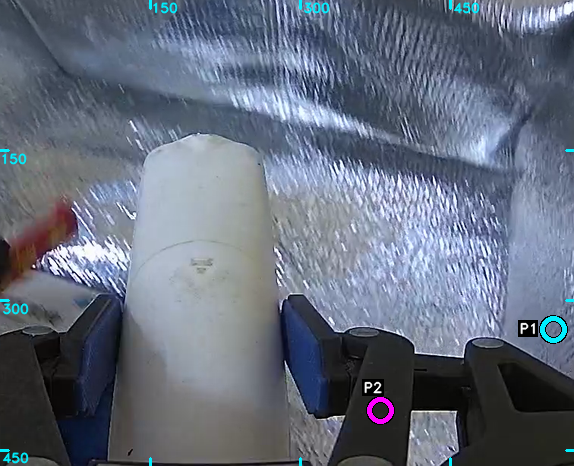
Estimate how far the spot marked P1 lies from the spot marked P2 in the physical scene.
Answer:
14.0 centimeters
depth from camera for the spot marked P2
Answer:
7.5 centimeters
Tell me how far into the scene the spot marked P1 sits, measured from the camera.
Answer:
18.7 centimeters
